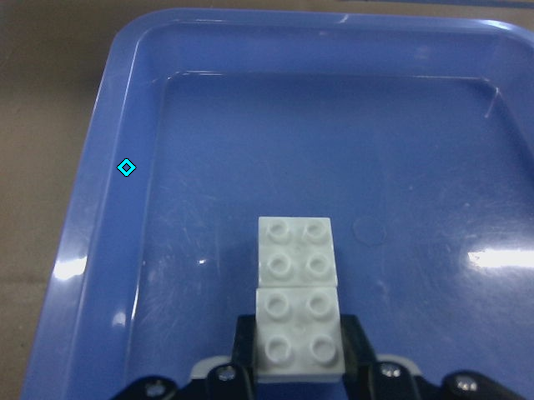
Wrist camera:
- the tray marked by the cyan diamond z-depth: 17.9 cm
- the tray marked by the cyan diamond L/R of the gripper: Left
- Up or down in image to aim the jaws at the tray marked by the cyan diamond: Up
